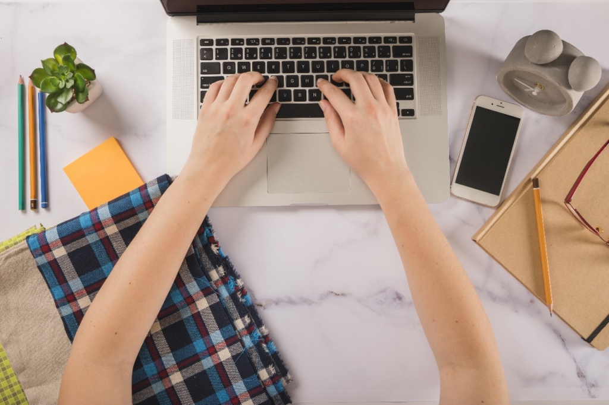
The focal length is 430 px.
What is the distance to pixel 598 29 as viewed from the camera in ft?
2.65

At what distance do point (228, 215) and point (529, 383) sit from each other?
623 millimetres

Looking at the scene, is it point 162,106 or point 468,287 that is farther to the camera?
point 162,106

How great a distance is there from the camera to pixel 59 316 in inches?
29.2

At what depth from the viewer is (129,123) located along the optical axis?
81 cm

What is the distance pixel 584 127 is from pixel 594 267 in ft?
0.82

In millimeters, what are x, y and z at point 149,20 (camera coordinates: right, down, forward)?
(-289, -340, 811)

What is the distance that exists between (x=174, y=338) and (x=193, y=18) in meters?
0.56

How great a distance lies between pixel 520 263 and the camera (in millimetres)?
766

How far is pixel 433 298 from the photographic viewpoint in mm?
676

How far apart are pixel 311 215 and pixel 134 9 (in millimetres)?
506

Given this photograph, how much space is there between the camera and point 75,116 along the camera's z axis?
81 centimetres

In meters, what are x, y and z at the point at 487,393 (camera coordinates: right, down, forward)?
(0.27, 0.29, 0.65)

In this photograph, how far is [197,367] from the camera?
74cm

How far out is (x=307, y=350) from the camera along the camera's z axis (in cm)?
79

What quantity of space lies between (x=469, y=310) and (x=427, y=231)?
136 mm

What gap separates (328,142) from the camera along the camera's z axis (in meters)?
0.77

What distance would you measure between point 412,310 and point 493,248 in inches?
7.1

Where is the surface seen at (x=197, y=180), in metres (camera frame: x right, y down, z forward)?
(-0.18, -0.04, 0.72)

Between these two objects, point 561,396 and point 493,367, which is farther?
point 561,396

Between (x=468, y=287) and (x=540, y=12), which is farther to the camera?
(x=540, y=12)
